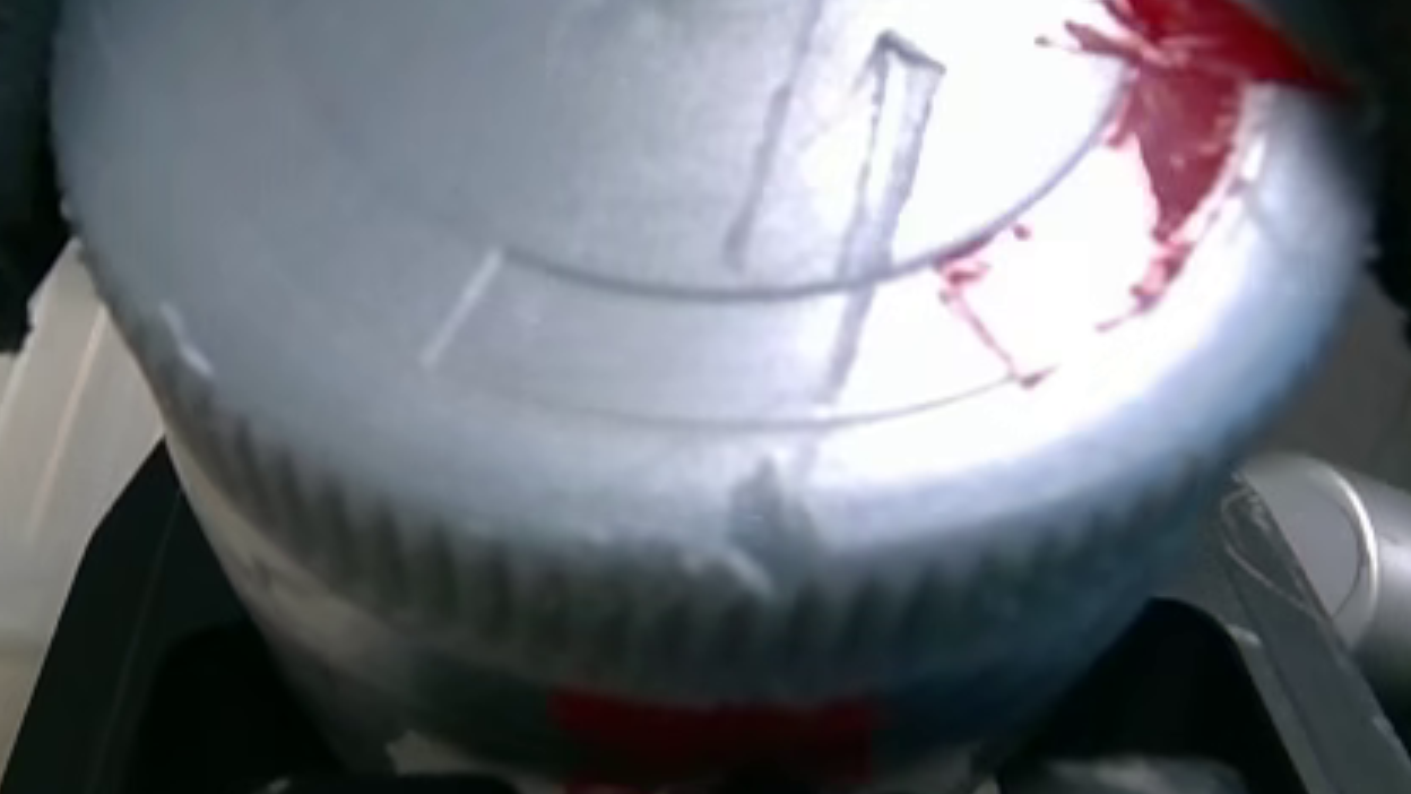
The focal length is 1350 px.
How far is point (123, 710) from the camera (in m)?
0.07
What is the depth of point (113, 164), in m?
0.06
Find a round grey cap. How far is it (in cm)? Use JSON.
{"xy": [717, 191], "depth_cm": 5.5}
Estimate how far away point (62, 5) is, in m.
0.07
